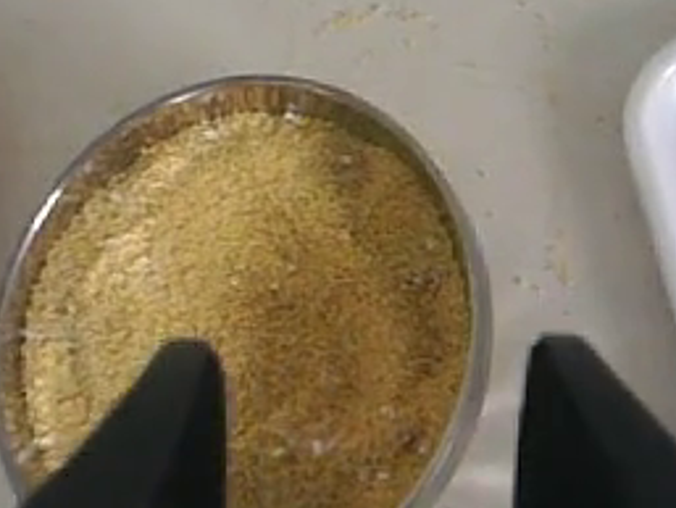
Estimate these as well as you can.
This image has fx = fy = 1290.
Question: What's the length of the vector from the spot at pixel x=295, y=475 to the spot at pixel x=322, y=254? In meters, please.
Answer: 0.059m.

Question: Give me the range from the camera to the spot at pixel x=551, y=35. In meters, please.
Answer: 0.405m.

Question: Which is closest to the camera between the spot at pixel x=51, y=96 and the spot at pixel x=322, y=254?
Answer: The spot at pixel x=322, y=254.

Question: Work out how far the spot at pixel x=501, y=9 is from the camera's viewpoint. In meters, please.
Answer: 0.413m.

